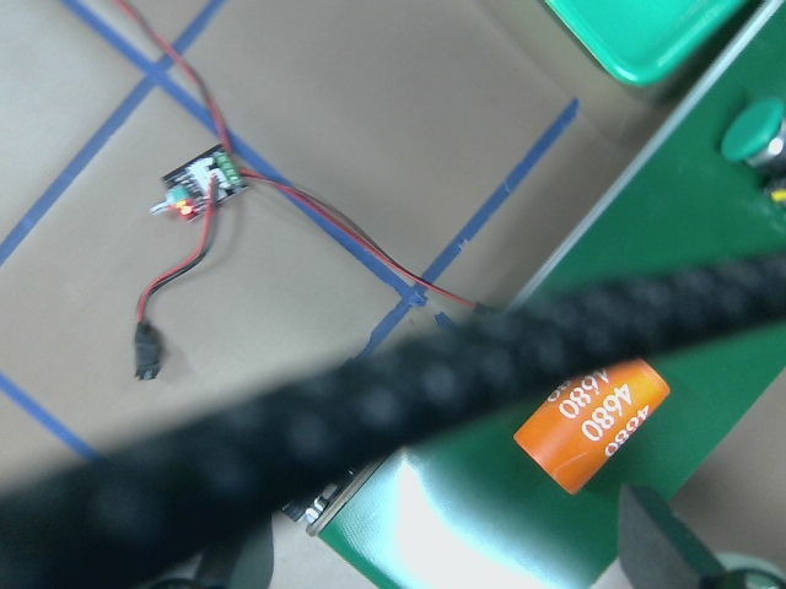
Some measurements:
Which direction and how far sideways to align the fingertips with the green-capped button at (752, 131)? right: 19.1 cm
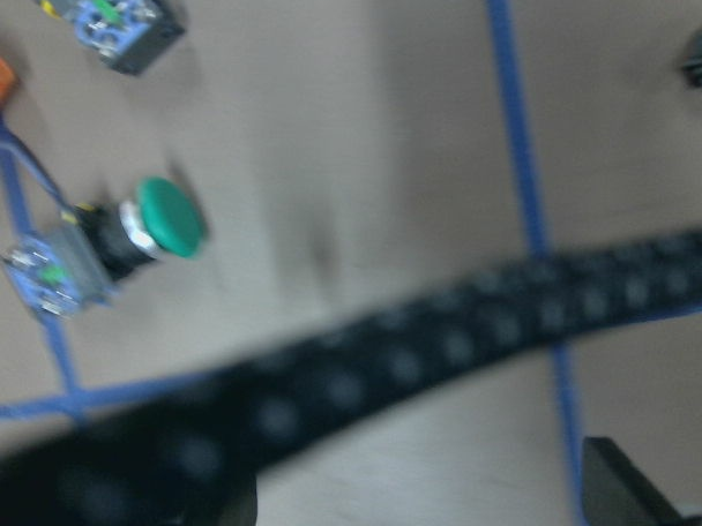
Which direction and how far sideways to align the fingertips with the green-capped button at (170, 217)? left: 10.1 cm
